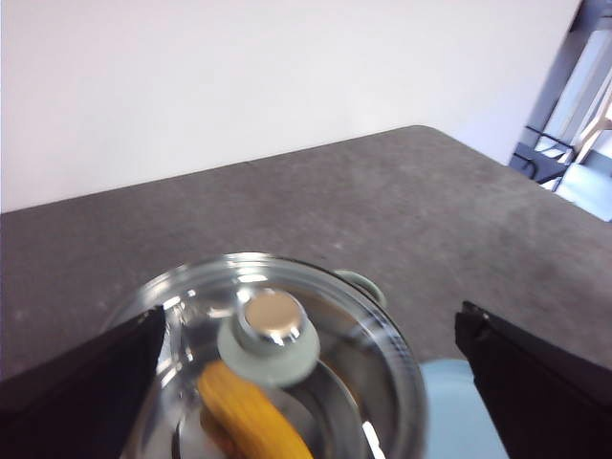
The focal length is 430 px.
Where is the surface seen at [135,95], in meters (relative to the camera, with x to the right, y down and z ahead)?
(-0.264, -0.201, 0.650)

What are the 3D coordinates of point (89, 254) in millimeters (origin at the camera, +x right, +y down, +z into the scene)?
(-297, 33, 579)

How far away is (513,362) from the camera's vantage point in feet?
0.340

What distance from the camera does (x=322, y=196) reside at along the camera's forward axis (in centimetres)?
79.6

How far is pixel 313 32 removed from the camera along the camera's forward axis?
78.6cm

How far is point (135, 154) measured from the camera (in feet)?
2.310

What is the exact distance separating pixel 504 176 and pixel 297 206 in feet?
1.681

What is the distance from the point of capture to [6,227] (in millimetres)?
599

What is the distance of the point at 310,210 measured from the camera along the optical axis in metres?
0.752

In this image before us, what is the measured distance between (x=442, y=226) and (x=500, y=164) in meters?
0.359

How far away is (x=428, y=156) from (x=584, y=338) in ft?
1.732

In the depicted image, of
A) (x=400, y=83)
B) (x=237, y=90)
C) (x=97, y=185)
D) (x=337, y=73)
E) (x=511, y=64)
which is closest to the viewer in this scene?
(x=97, y=185)

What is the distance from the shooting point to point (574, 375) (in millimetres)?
87

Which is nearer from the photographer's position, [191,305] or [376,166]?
[191,305]

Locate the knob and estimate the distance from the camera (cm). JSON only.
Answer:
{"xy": [271, 335], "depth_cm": 28.5}

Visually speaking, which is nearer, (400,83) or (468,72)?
(400,83)

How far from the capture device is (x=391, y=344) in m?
0.367

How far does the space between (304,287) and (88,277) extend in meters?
0.303
